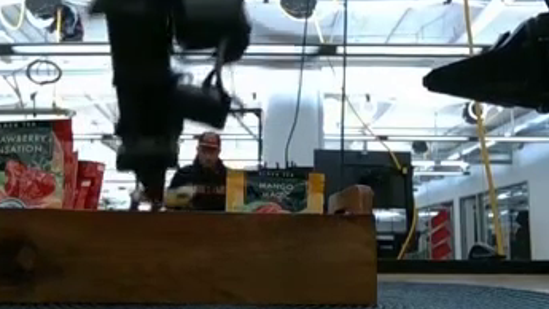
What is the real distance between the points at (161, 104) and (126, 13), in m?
0.087
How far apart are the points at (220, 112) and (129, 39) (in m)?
0.108
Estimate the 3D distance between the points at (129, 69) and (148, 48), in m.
0.026
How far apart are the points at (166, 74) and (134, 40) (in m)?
0.042
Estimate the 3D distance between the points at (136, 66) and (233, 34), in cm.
9.8
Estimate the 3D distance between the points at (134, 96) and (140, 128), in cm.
3.1
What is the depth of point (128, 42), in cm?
47.2
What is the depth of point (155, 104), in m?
0.496
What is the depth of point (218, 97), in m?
0.521
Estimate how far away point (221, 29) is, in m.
0.494
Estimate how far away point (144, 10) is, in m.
0.465
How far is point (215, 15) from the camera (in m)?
0.489
